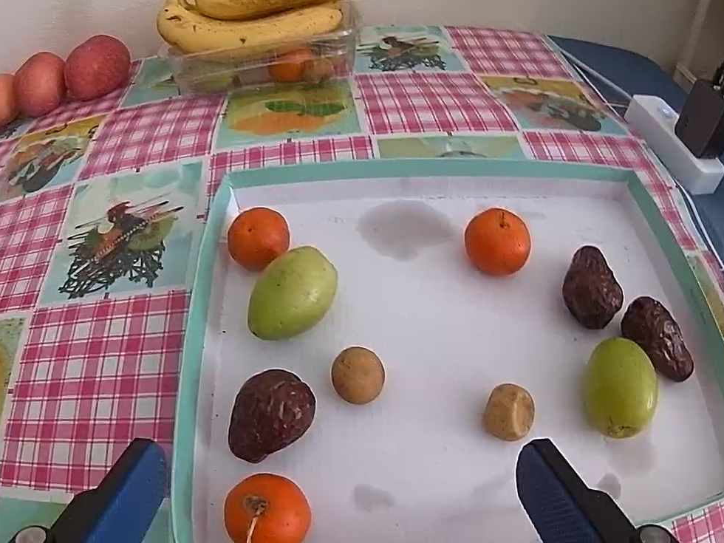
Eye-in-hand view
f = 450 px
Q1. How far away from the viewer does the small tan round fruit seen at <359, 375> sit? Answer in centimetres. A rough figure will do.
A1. About 20 cm.

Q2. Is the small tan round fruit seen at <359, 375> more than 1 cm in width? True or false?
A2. true

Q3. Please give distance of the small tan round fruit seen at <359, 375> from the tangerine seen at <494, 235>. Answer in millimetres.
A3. Straight line: 109 mm.

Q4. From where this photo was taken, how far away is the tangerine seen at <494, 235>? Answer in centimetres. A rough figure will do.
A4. That's 23 cm.

